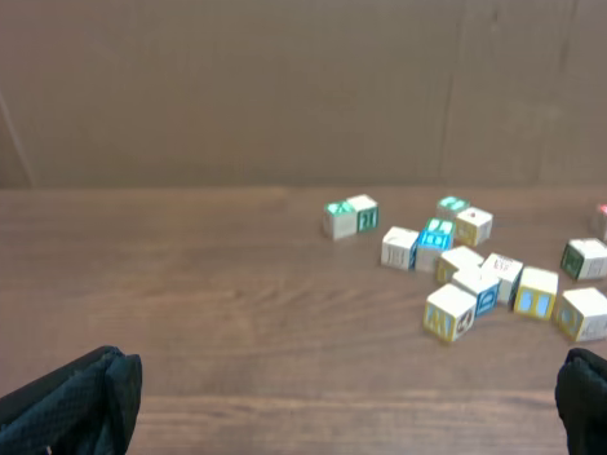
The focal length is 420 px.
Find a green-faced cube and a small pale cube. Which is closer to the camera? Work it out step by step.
Green-faced cube: pixel (588, 255), depth: about 40.3 cm
Small pale cube: pixel (585, 312), depth: about 33.1 cm
Compare the depths: 33.1 < 40.3
Closer to the camera: small pale cube
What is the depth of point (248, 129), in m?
0.613
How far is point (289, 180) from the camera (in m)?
0.648
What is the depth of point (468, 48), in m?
0.545
